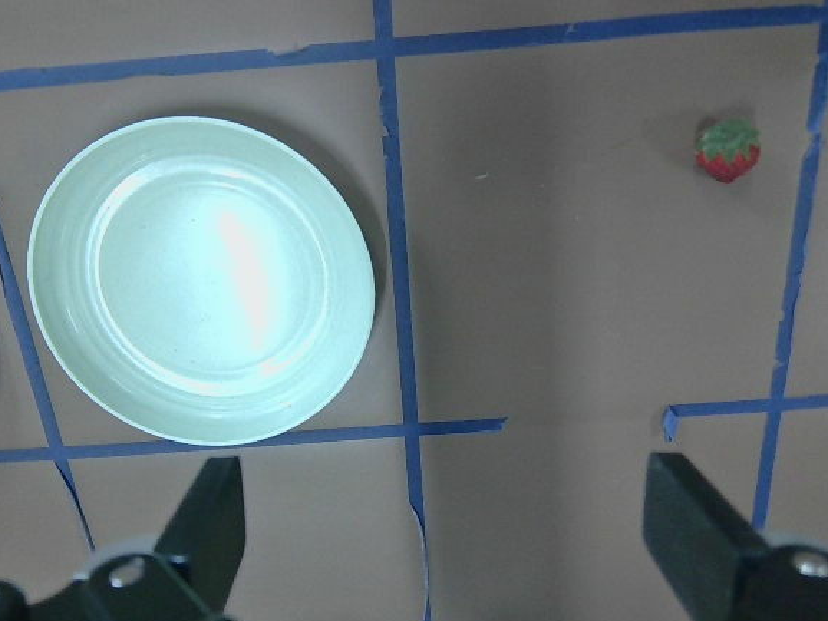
Q1. Move the jaws to point at the plate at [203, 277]: how far each way, in centimeters? Roughly is fine. Reply in plain English.
A1. Lining up the fingers on the plate means moving them 13 centimetres to the left and 1 centimetre up.

Q2. How far sideways must you move the gripper to be aligned with the strawberry, in centimeters? Roughly is fine. Reply in plain English.
A2. The left/right gap between the gripper fingers and the strawberry measures 16 centimetres to the right.

Q3. on the wrist cam picture how far up or down is the strawberry from where the fingers aim
Give it in centimeters. Roughly is fine. Reply in plain English.
A3. In the tool frame, the up-or-down offset from the tool line to the strawberry is 8 centimetres up.

Q4. What's the distance to the plate from the camera position, in centimeters? Roughly is fine. Reply in plain English.
A4. The plate sits 40 centimetres from the camera.

Q5. How far ahead of the fingertips is the strawberry, measured along the gripper's pointing direction, in centimeters? Roughly is fine. Reply in plain English.
A5. The forward offset of the strawberry from the gripper's fingertips along the tool axis is 22 centimetres.

